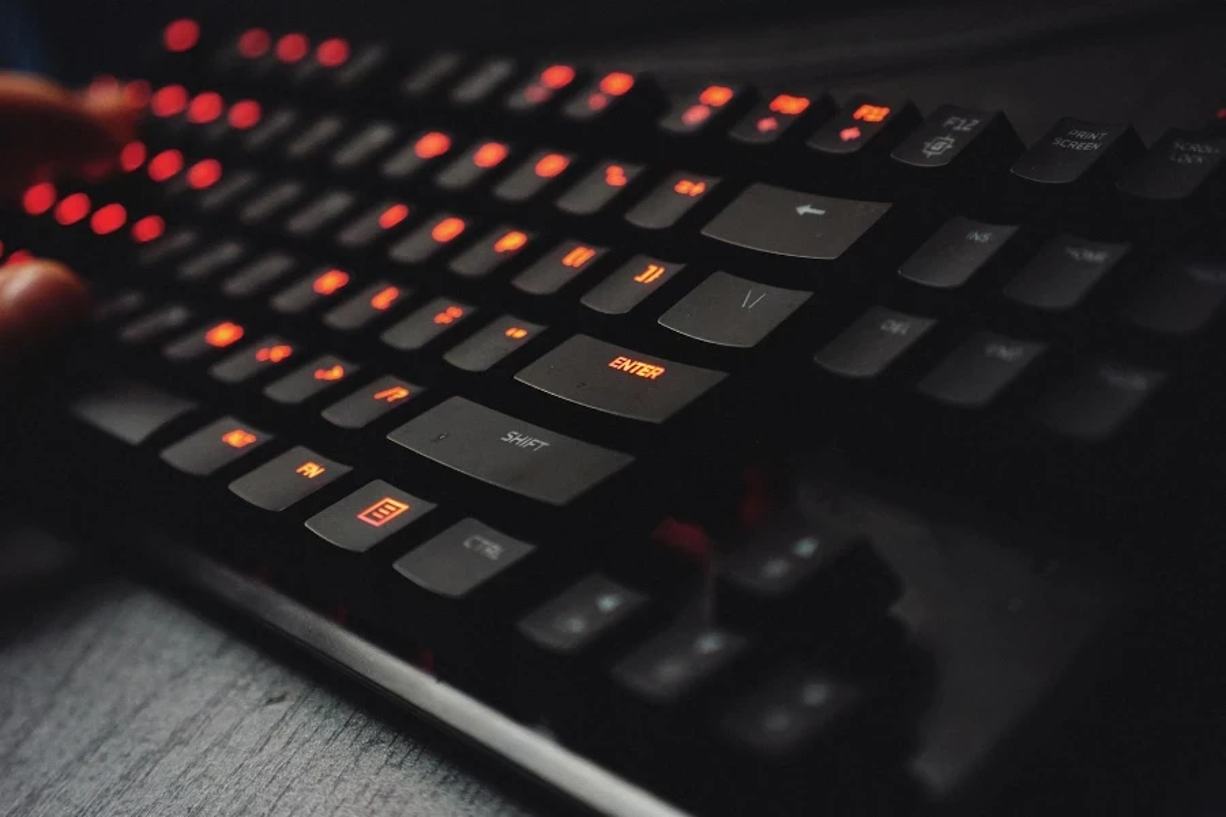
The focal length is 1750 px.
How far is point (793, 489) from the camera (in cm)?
33.2
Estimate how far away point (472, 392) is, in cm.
36.2
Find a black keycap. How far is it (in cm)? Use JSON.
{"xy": [507, 452], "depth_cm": 33.4}
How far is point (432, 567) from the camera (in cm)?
31.4
